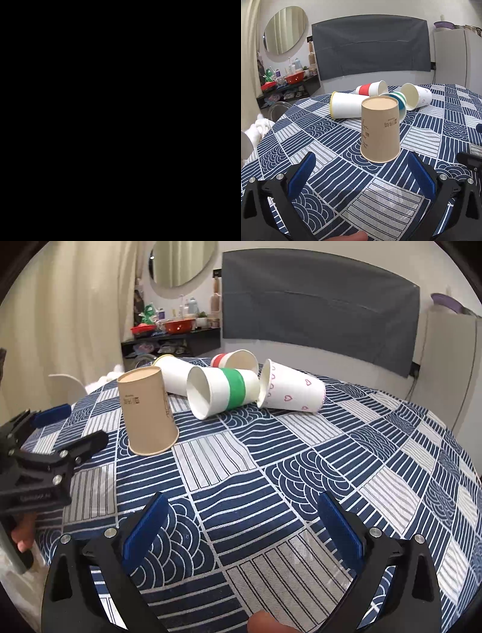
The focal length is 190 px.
Prompt: the depth at the round table at (x=361, y=467)?
A) 18 centimetres
B) 12 centimetres
C) 8 centimetres
D) 27 centimetres
Response: A) 18 centimetres

Prompt: What's nearer the camera in this picture, the surface at (x=394, y=437) or the surface at (x=206, y=559)?
A) the surface at (x=394, y=437)
B) the surface at (x=206, y=559)
Response: B) the surface at (x=206, y=559)

Prompt: Of the two, the surface at (x=301, y=311) and the surface at (x=118, y=520), which is closest to the camera?
A) the surface at (x=301, y=311)
B) the surface at (x=118, y=520)
Response: B) the surface at (x=118, y=520)

Prompt: Range to the surface at (x=357, y=408)?
A) 30 centimetres
B) 277 centimetres
C) 133 centimetres
D) 63 centimetres
Response: A) 30 centimetres

